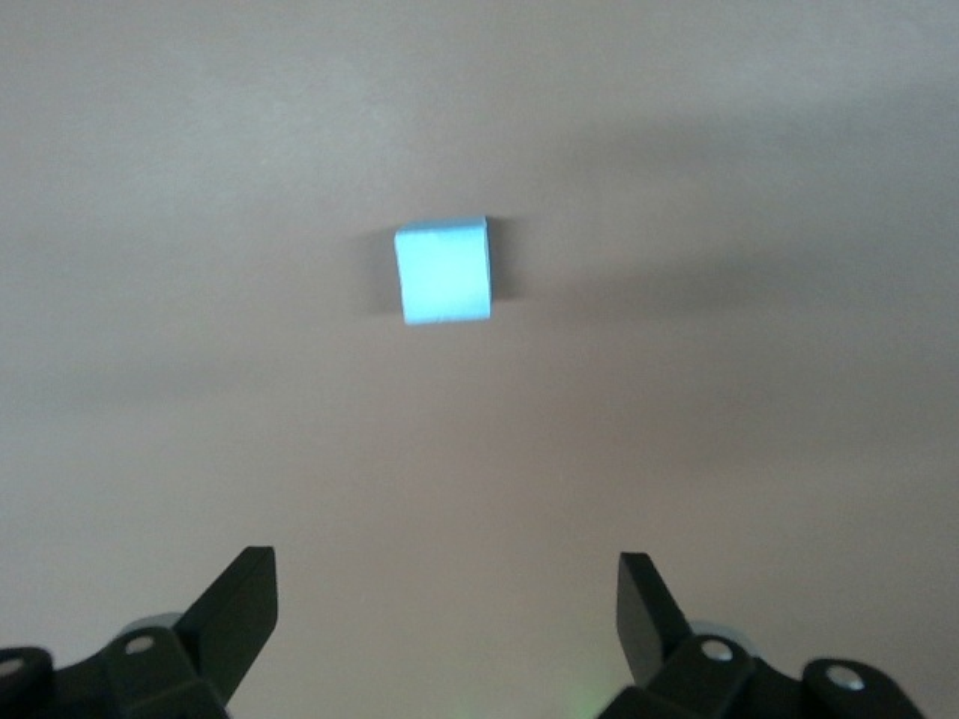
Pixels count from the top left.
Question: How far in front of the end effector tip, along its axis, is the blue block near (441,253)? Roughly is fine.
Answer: approximately 23 centimeters

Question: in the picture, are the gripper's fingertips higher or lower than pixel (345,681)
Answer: higher

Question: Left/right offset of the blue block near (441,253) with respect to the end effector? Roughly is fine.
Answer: 2 centimeters left

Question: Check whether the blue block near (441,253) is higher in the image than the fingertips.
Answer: yes

